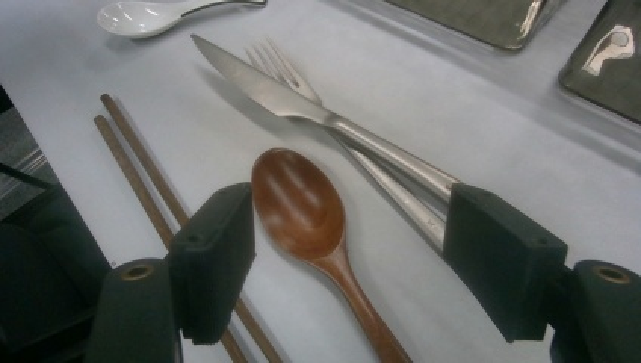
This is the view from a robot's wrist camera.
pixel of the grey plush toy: Not in this picture.
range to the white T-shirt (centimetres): Not in frame.
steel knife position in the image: [274, 91]
